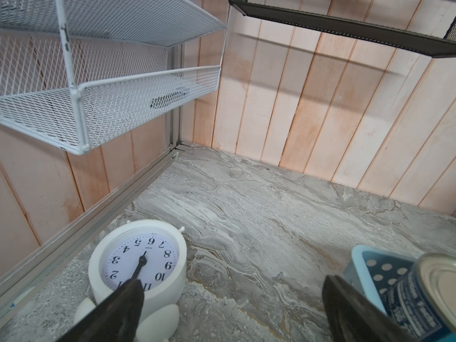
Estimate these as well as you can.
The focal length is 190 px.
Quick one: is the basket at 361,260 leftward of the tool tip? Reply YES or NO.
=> NO
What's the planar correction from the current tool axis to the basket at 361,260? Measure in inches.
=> Right by 4.6 inches, then down by 2.2 inches
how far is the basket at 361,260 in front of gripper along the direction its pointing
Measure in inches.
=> Roughly 2.3 inches
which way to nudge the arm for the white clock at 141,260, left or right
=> Left
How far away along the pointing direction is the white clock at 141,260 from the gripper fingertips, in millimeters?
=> Roughly 68 millimeters
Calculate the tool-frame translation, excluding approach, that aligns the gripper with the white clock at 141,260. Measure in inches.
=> Left by 3.5 inches, then down by 2.6 inches
